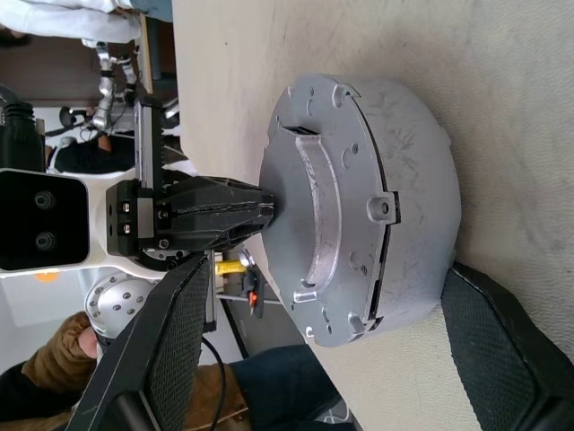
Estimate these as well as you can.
Q: Estimate the distance from the camera to the point at column 459, row 169.
A: approx. 10.3 cm
Q: At what distance from the camera does the motor housing seen at column 413, row 171 appear?
A: approx. 8.5 cm
Q: Please tell me the depth of the point at column 409, row 149 as seen from the camera.
A: approx. 8.7 cm
